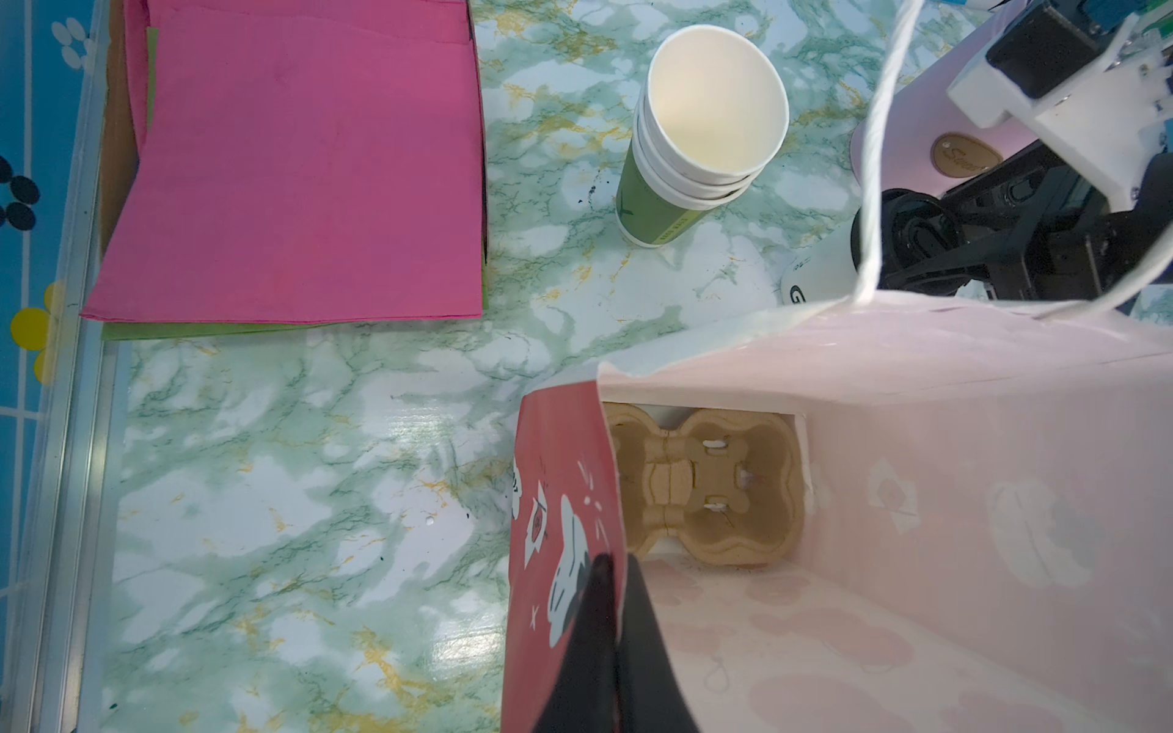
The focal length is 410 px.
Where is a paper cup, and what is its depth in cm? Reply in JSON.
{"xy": [715, 110], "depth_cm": 26.7}
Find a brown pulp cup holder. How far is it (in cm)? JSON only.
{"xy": [710, 479], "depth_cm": 29.5}
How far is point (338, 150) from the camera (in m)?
0.273
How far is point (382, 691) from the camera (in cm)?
27.8
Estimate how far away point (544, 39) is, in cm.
38.1
